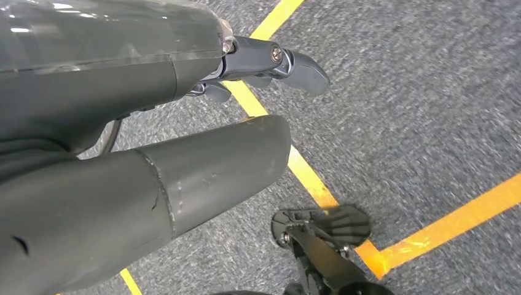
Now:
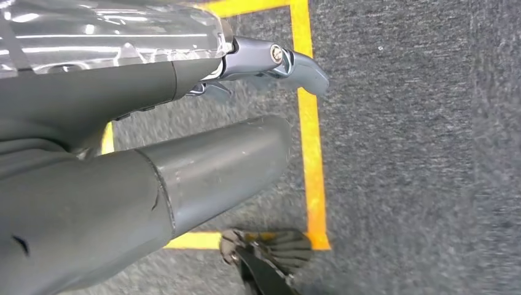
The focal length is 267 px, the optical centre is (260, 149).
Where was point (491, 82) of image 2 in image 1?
out of view
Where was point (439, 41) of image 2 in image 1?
out of view
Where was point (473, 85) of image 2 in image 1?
out of view
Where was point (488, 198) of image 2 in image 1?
out of view
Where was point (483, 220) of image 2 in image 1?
out of view
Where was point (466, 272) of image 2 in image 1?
out of view
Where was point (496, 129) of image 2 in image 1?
out of view
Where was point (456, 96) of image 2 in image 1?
out of view
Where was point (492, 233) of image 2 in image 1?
out of view
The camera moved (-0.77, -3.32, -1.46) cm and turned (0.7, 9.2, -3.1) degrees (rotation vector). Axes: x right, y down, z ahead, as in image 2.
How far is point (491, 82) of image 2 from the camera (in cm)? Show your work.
Same point in image 1: out of view, so can't triangulate
Depth ≈ 34.6 cm
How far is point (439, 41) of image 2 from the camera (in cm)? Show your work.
Same point in image 1: out of view, so can't triangulate
Depth ≈ 36.2 cm
